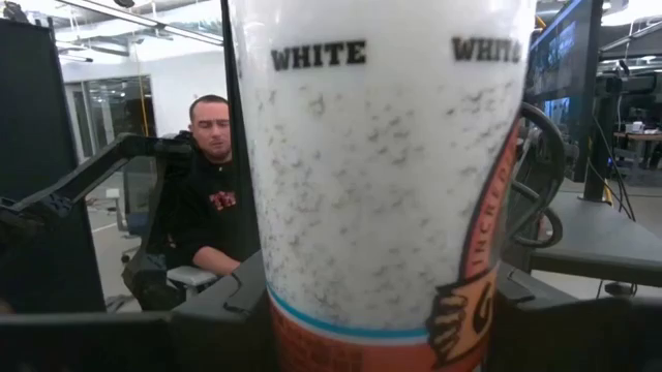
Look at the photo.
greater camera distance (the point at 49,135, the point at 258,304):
The point at 49,135.
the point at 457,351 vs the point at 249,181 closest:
The point at 457,351.
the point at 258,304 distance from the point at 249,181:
439 mm.
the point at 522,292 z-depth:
65 mm.
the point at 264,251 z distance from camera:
69 mm.
